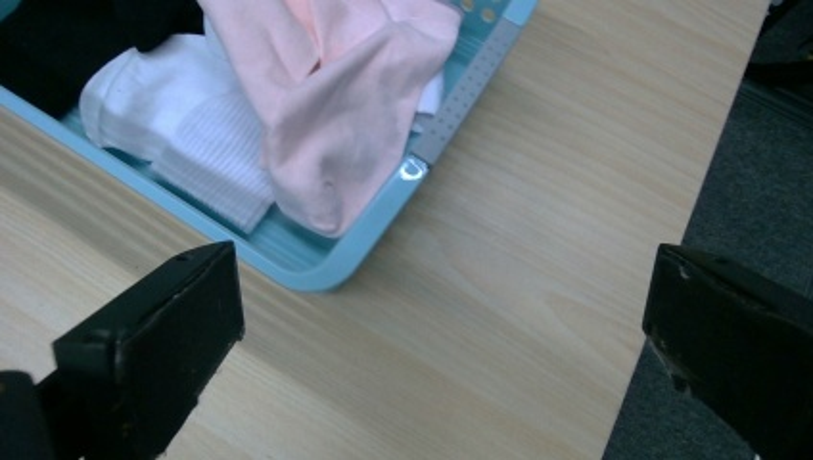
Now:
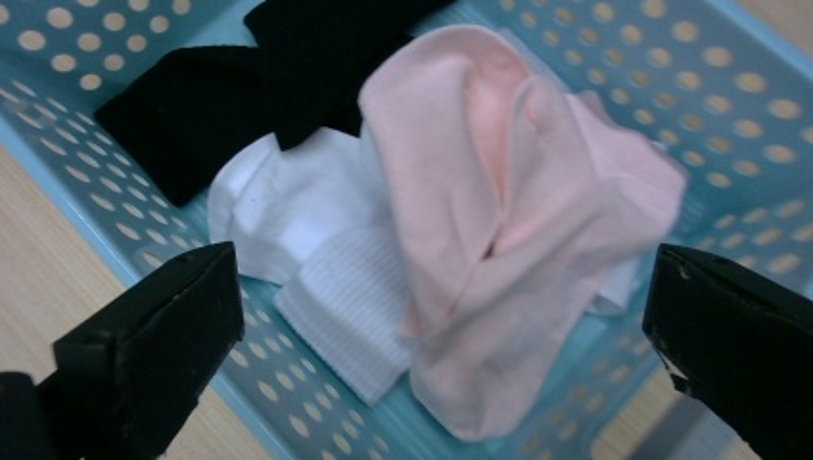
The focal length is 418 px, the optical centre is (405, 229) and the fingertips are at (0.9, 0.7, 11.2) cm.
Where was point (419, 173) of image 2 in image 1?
[240, 15]
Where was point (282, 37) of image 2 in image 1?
out of view
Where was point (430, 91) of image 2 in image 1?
out of view
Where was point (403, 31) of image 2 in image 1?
out of view
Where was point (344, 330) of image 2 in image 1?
[215, 176]
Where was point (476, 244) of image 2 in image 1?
[299, 69]
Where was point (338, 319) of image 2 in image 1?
[208, 168]
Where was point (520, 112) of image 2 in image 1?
out of view
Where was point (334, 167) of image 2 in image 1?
[190, 63]
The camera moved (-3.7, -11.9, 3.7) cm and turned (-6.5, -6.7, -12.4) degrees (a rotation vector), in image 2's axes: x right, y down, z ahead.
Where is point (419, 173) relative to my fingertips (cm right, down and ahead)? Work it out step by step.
In image 1: (240, 15)
Lens distortion: small
With the camera's turn undone = (240, 15) rotated by (6.5, 6.7, 12.4) degrees = (340, -67)
Disparity in y = -67 − 173 = -240 px
Pixels from centre = -67 − 229 = -296 px
Depth = (focal length × move down − pixels from centre × move ahead) ÷ disparity = (418 × (-11.9) − (-296) × 3.7) ÷ (-240) = (-4974.2 − (-1095.2)) ÷ (-240) = -3879 ÷ (-240) = 16.2 cm
Right of the camera = (x − centre x) × depth ÷ focal length = (419 − 405) × 16.2 ÷ 418 = 0.5 cm
Down from the camera = (y − centre y) × depth ÷ focal length = (173 − 229) × 16.2 ÷ 418 = -2.2 cm
Offset = (right, down, depth) − fingertips = (0.5, -2.2, 16.2) − (0.9, 0.7, 11.2) = (-0.4, -2.9, 5.0) cm
Between the fingers? no
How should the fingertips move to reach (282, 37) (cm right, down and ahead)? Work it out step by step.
In image 1: out of view, so can't triangulate
Depth by eye ≈ 21.3 cm
Right of the camera = (x − centre x) × depth ÷ focal length = (282 − 405) × 21.3 ÷ 418 = -6.3 cm
Down from the camera = (y − centre y) × depth ÷ focal length = (37 − 229) × 21.3 ÷ 418 = -9.8 cm
Offset = (right, down, depth) − fingertips = (-6.3, -9.8, 21.3) − (0.9, 0.7, 11.2) = (-7.2, -10.5, 10.1) cm
Between the fingers? no
